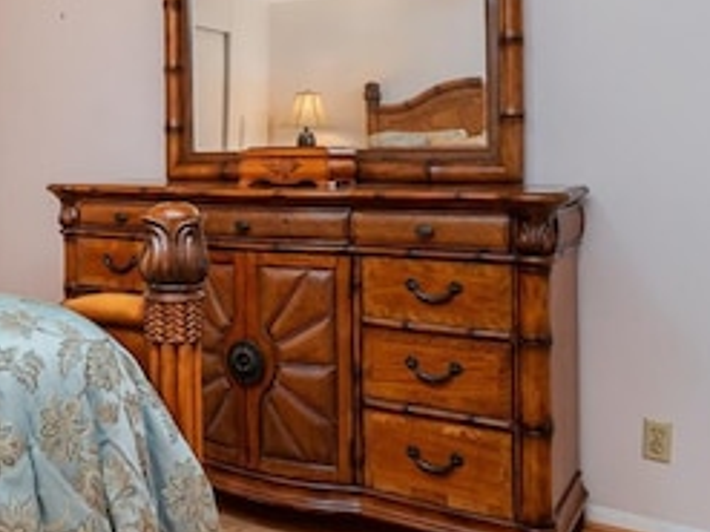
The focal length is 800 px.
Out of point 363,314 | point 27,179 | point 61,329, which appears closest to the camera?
point 61,329

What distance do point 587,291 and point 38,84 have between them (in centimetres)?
239

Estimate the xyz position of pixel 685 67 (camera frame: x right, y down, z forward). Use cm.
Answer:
(89, -56, 228)

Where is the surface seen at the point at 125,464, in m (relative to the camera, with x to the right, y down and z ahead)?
(-0.35, 0.29, 1.21)

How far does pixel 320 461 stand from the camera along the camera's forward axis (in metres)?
2.35

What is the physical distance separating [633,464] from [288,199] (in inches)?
48.0

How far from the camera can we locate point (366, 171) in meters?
2.60

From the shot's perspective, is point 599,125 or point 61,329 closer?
point 61,329

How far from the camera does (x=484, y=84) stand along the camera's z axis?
2.44m

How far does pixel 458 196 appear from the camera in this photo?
81.1 inches

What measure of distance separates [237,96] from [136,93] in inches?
21.4

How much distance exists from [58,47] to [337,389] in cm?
200

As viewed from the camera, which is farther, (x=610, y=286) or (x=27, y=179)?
(x=27, y=179)

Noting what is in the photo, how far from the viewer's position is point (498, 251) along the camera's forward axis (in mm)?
2084

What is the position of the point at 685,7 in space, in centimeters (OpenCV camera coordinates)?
(89, -72, 225)

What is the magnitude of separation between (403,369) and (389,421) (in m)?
0.15

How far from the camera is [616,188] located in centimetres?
240

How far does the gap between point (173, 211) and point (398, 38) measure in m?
1.43

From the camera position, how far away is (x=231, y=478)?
8.00 ft

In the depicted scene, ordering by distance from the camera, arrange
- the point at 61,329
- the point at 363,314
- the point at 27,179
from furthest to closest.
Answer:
the point at 27,179
the point at 363,314
the point at 61,329

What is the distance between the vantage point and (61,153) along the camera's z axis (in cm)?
330

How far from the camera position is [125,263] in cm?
255
